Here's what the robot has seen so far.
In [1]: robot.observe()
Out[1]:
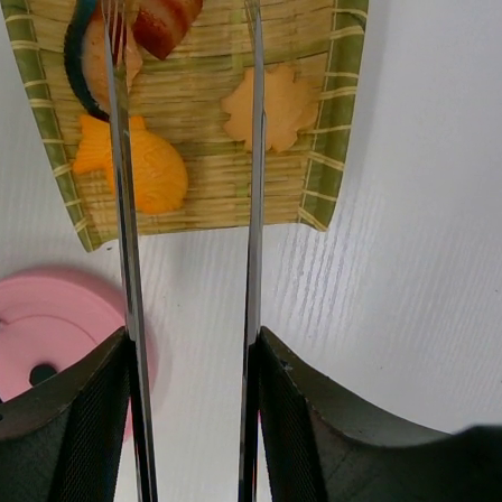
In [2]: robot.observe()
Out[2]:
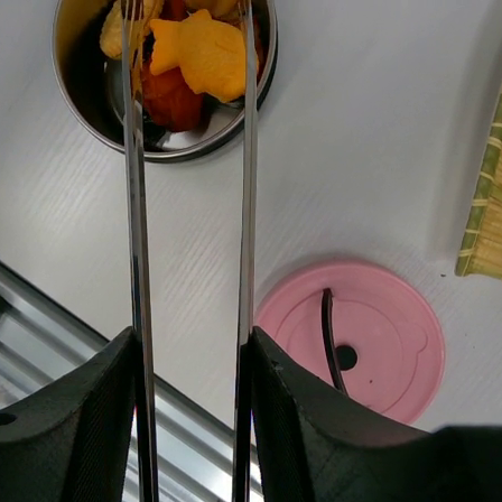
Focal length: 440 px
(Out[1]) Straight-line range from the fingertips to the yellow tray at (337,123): 12.7 cm.
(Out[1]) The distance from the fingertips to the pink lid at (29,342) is 14.1 cm.
